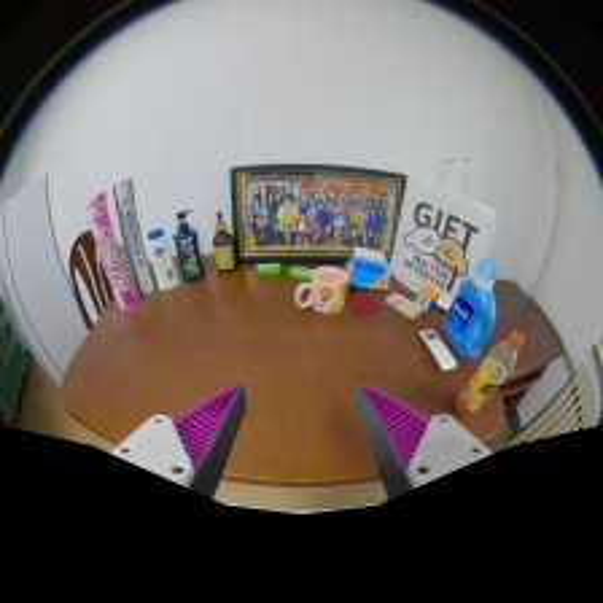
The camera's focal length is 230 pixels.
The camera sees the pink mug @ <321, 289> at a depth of 23.5 in.
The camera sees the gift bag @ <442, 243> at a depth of 23.4 in.
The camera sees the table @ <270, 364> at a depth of 19.7 in.
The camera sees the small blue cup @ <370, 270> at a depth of 28.7 in.
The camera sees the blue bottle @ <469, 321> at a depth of 18.7 in.
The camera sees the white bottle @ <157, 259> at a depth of 25.3 in.
